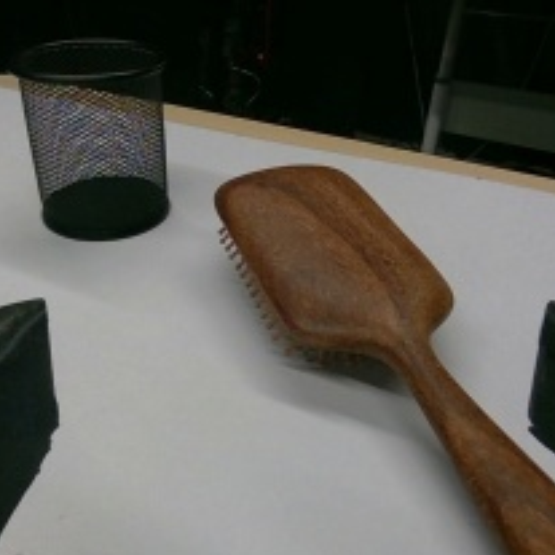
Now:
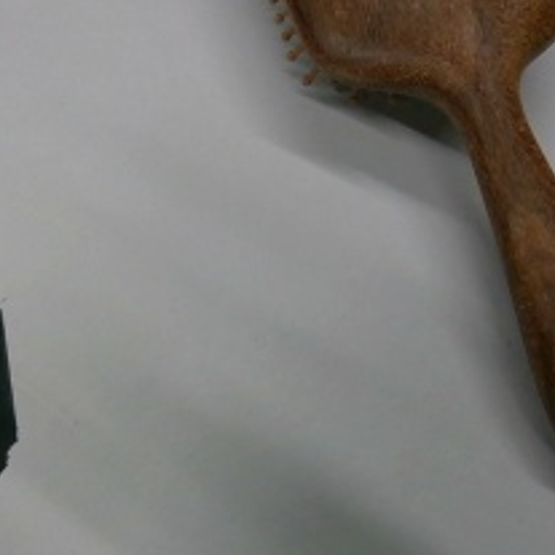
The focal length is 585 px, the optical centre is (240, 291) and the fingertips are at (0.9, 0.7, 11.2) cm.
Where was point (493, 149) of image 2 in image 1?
[423, 379]
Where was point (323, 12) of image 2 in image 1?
[295, 305]
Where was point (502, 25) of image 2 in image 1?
[410, 308]
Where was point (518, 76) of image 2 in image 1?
[428, 336]
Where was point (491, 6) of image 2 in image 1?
[401, 298]
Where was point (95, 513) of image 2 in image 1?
out of view
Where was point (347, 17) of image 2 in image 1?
[311, 307]
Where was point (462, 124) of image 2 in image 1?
[399, 368]
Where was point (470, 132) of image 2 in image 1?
[405, 372]
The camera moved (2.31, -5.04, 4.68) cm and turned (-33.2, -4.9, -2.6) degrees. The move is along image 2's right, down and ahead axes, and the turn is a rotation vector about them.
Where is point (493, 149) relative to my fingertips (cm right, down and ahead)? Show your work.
In image 1: (423, 379)
Lens distortion: small
Corrected for the turn = (423, 379) rotated by (33.2, 4.9, 2.6) degrees = (503, 31)
Disparity in y = 31 - 149 = -118 px
Pixels from centre = 31 - 291 = -260 px
Depth = (focal length * move down - pixels from centre * move ahead) / disparity = (585 * (-5.04) - (-260) * 4.68) / (-118) = (-2948.4 - (-1216.8)) / (-118) = -1731.6 / (-118) = 14.7 cm
Right of the camera = (x - centre x) * depth / focal length = (493 - 240) * 14.7 / 585 = 6.4 cm
Down from the camera = (y - centre y) * depth / focal length = (149 - 291) * 14.7 / 585 = -3.6 cm
Offset = (right, down, depth) - fingertips = (6.4, -3.6, 14.7) - (0.9, 0.7, 11.2) = (5.5, -4.3, 3.5) cm
Between the fingers? no
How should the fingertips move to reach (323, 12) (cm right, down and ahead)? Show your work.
In image 1: (295, 305)
Lens distortion: small
Corrected for the turn = (295, 305) rotated by (33.2, 4.9, 2.6) degrees = (370, -70)
Disparity in y = -70 - 12 = -82 px
Pixels from centre = -70 - 291 = -361 px
Depth = (focal length * move down - pixels from centre * move ahead) / disparity = (585 * (-5.04) - (-361) * 4.68) / (-82) = (-2948.4 - (-1689.48)) / (-82) = -1258.92 / (-82) = 15.4 cm
Right of the camera = (x - centre x) * depth / focal length = (323 - 240) * 15.4 / 585 = 2.2 cm
Down from the camera = (y - centre y) * depth / focal length = (12 - 291) * 15.4 / 585 = -7.3 cm
Offset = (right, down, depth) - fingertips = (2.2, -7.3, 15.4) - (0.9, 0.7, 11.2) = (1.3, -8.0, 4.2) cm
Between the fingers? no
